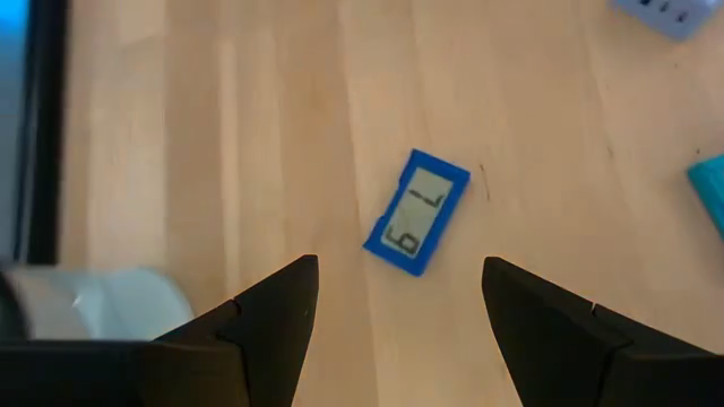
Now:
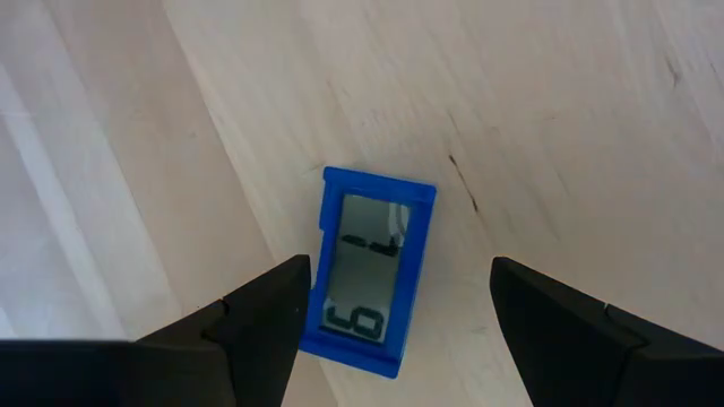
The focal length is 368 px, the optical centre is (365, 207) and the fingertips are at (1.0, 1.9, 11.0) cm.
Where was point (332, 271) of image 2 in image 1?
[396, 207]
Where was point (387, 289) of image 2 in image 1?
[426, 226]
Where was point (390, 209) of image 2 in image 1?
[441, 181]
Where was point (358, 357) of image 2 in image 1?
[398, 261]
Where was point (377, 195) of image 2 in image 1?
[436, 171]
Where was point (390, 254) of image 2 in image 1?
[434, 206]
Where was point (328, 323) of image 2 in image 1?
[385, 239]
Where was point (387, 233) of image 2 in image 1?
[435, 194]
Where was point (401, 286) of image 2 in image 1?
[435, 226]
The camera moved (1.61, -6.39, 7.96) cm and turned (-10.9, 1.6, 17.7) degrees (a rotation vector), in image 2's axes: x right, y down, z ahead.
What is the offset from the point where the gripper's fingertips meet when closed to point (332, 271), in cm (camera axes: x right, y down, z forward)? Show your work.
Same point in image 1: (396, 207)
Lens distortion: small
Without the rotation = (396, 207) rotated by (10.9, -1.6, -17.7) degrees = (374, 129)
Shift in y = 129 - 271 = -142 px
Pixels from centre = 129 - 207 = -78 px
Depth = (focal length * move down - pixels from centre * move ahead) / shift = (368 * (-6.39) - (-78) * 7.96) / (-142) = (-2351.52 - (-620.88)) / (-142) = -1730.64 / (-142) = 12.2 cm
Right of the camera = (x - centre x) * depth / focal length = (332 - 365) * 12.2 / 368 = -1.1 cm
Down from the camera = (y - centre y) * depth / focal length = (271 - 207) * 12.2 / 368 = 2.1 cm
Offset = (right, down, depth) - fingertips = (-1.1, 2.1, 12.2) - (1.0, 1.9, 11.0) = (-2.1, 0.2, 1.2) cm
If I closed now, would that point be between the fingertips? maybe
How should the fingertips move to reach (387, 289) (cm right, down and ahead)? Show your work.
Same point in image 1: (426, 226)
Lens distortion: small
Without the rotation = (426, 226) rotated by (10.9, -1.6, -17.7) degrees = (408, 139)
Shift in y = 139 - 289 = -150 px
Pixels from centre = 139 - 207 = -68 px
Depth = (focal length * move down - pixels from centre * move ahead) / shift = (368 * (-6.39) - (-68) * 7.96) / (-150) = (-2351.52 - (-541.28)) / (-150) = -1810.24 / (-150) = 12.1 cm
Right of the camera = (x - centre x) * depth / focal length = (387 - 365) * 12.1 / 368 = 0.7 cm
Down from the camera = (y - centre y) * depth / focal length = (289 - 207) * 12.1 / 368 = 2.7 cm
Offset = (right, down, depth) - fingertips = (0.7, 2.7, 12.1) - (1.0, 1.9, 11.0) = (-0.3, 0.8, 1.1) cm
If I closed now, would that point be between the fingertips? maybe
